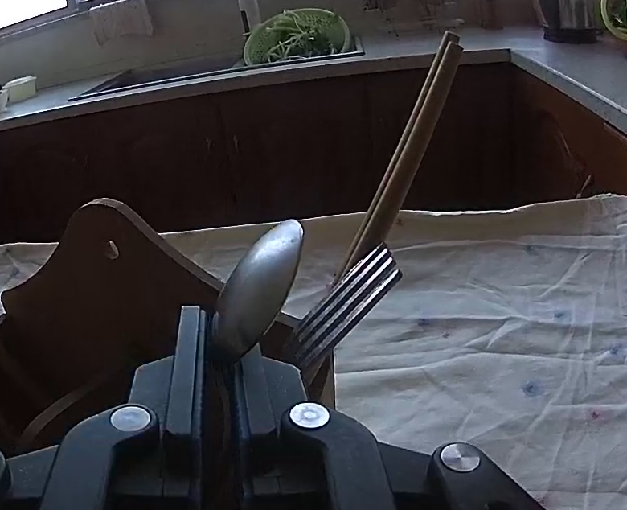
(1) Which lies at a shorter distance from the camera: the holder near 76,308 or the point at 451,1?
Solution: The holder near 76,308
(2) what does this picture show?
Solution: A robot gripper at a spoon beside a fork and chopsticks in a wooden holder, on a cloth-covered kitchen table.
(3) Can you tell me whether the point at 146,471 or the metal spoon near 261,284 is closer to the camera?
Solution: The point at 146,471
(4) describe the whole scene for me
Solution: A dark two-jaw gripper is at a metal spoon in front of a brown wooden holder, with a fork and a pair of chopsticks standing next to it. They're on a table covered by a wrinkled pale cloth with small coloured spots. Behind is a kitchen counter with dark cabinets, a sink and a green basket of leafy greens.
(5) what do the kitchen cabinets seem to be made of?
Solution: They look like dark brown wood.
